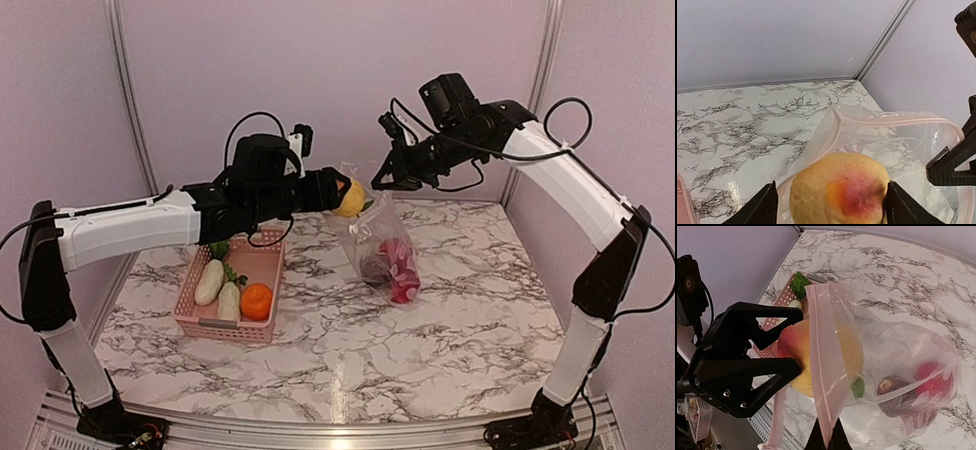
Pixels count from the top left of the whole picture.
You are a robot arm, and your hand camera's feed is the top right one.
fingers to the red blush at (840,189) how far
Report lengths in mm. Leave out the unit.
19
